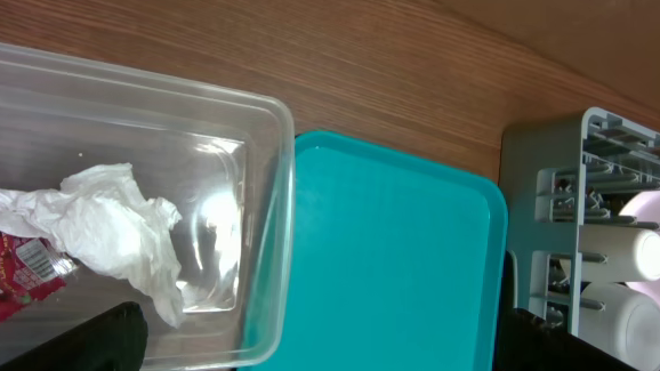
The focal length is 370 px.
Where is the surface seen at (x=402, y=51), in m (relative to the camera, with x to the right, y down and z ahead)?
(0.086, -0.159, 0.443)

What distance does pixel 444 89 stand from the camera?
1.525 ft

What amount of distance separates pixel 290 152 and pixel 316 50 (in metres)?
0.179

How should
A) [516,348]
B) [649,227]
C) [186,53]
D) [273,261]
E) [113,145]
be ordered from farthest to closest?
[649,227] → [186,53] → [113,145] → [273,261] → [516,348]

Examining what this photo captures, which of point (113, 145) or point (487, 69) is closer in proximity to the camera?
point (113, 145)

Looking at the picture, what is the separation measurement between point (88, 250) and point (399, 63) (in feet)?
1.198

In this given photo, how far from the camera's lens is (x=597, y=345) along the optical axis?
1.399ft

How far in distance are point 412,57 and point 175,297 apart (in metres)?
0.365

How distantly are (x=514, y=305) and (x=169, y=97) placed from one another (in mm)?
426

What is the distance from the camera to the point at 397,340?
406 mm

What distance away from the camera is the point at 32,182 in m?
0.287

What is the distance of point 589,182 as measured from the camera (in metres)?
0.506

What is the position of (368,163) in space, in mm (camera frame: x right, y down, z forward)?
(42, -24, 409)

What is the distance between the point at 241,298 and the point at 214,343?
45 millimetres

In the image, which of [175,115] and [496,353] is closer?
[175,115]

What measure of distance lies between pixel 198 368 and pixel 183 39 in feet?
0.934

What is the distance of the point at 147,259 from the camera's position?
0.283 meters

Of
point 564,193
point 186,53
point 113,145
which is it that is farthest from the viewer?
point 564,193

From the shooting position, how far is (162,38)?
1.108ft

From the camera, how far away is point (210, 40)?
0.355m

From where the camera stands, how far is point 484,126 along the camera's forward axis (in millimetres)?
488

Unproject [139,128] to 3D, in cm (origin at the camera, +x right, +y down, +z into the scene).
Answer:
(-16.6, -5.0, 32.0)

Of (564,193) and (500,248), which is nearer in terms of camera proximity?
(564,193)
